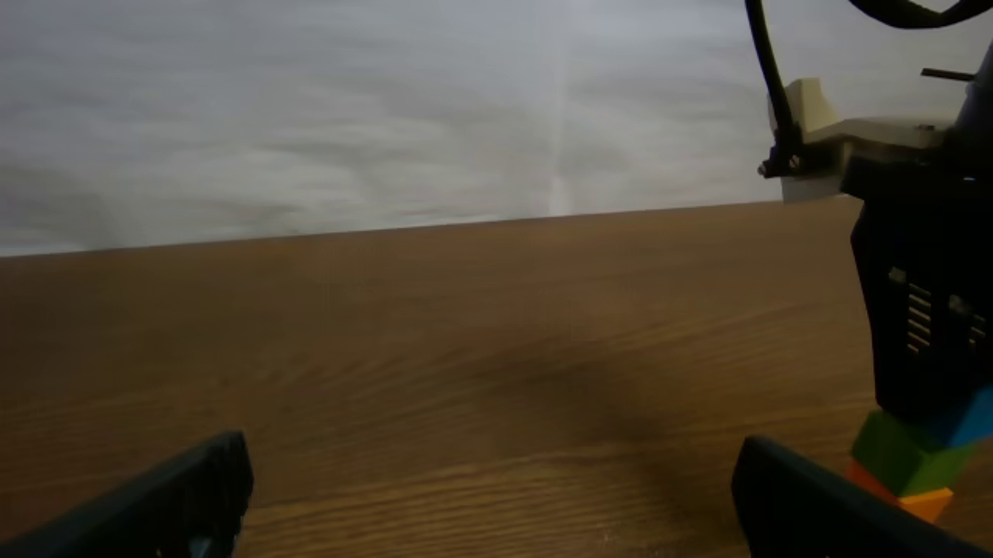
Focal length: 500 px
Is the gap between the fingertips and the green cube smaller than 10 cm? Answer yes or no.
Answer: No.
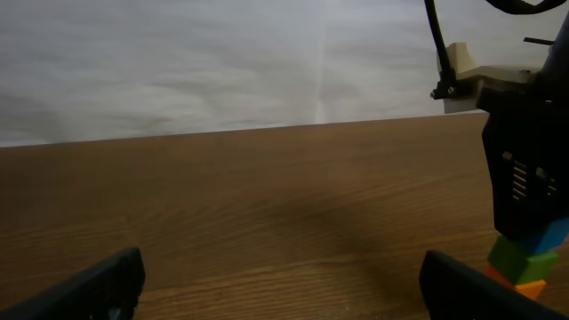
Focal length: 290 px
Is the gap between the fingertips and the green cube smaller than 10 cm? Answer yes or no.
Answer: No.
